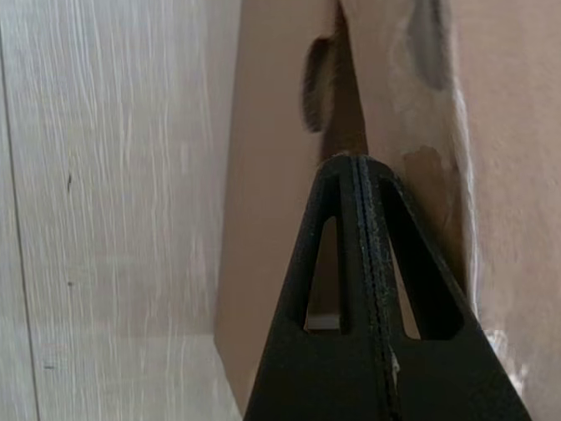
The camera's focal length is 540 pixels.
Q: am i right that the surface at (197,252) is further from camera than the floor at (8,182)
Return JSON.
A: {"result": true}
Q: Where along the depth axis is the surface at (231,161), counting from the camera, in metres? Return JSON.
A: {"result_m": 0.313}
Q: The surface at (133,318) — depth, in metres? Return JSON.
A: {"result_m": 0.325}
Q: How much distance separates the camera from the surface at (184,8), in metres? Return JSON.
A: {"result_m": 0.290}
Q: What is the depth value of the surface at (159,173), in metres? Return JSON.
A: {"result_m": 0.309}
